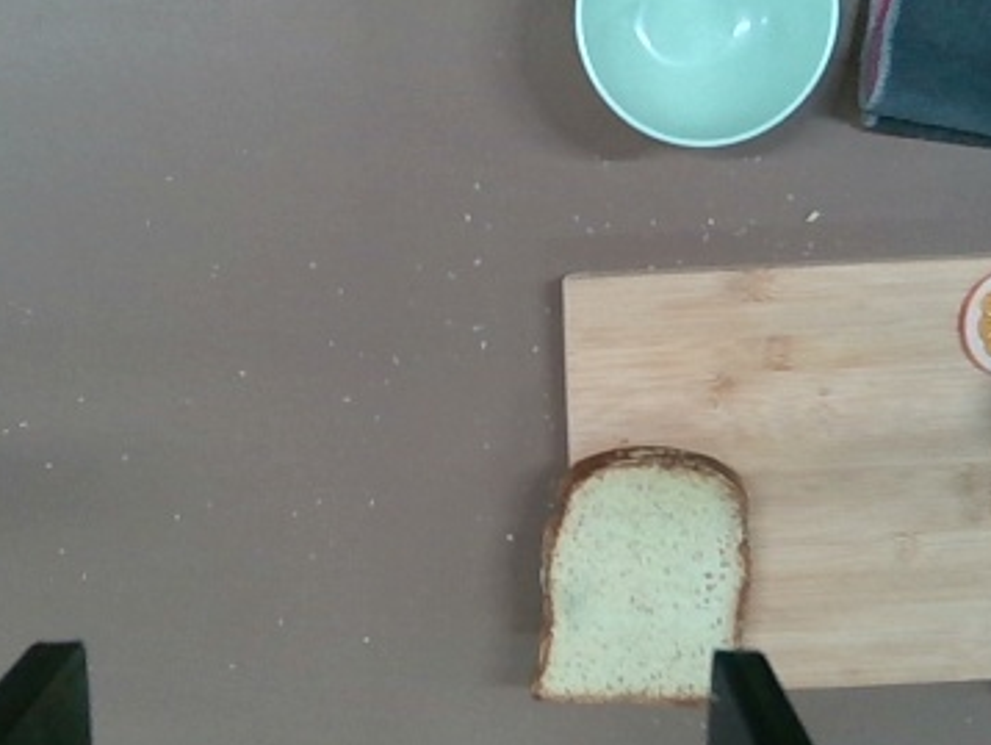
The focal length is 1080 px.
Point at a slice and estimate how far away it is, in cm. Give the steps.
Position in the image: (649, 552)
Edges: (635, 703), (654, 446)
Size in pixels = sqrt((654 - 635)^2 + (703 - 446)^2) = 258 px
Real size ≈ 14.4 cm
Distance from the camera = focal length * real size / size in pixels = 1080 * 14.4 / 258 = 60.3 cm
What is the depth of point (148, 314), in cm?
57.5
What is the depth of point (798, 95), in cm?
49.2
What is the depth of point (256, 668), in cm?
61.4
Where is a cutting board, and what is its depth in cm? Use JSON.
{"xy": [820, 378], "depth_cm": 55.9}
